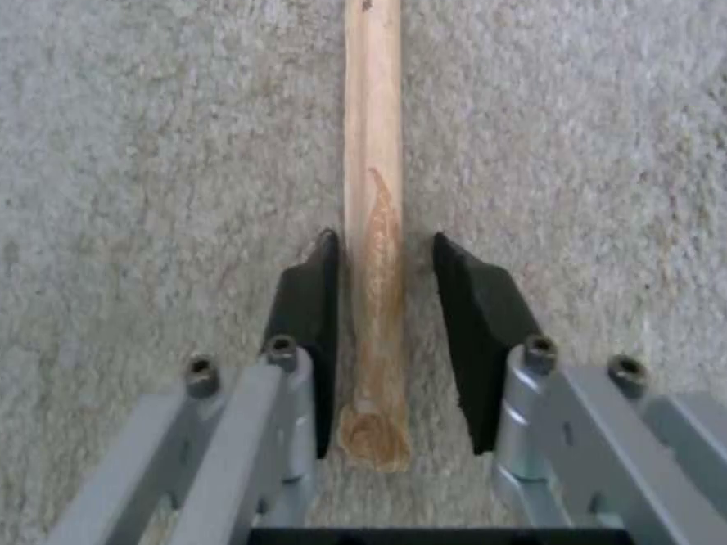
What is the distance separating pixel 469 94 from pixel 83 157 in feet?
0.42

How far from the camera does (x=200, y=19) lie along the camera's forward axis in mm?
133

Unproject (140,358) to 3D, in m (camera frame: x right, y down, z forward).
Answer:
(-0.068, 0.020, 0.119)

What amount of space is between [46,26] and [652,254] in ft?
0.69

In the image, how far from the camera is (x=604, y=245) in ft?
0.42

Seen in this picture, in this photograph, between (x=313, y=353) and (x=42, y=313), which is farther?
(x=42, y=313)

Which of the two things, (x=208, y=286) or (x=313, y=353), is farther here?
(x=208, y=286)

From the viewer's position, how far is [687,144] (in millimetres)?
132

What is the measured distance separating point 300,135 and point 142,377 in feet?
0.25

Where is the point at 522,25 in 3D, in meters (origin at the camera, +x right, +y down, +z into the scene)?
(0.055, -0.064, 0.136)

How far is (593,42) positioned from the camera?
0.14 meters

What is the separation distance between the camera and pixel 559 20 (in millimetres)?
136

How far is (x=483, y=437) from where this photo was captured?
9.0 centimetres

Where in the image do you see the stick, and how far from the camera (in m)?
(372, 98), 0.120 m

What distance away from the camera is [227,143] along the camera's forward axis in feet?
0.42

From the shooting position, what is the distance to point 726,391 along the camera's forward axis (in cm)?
12.2

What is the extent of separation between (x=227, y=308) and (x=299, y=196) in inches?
1.37
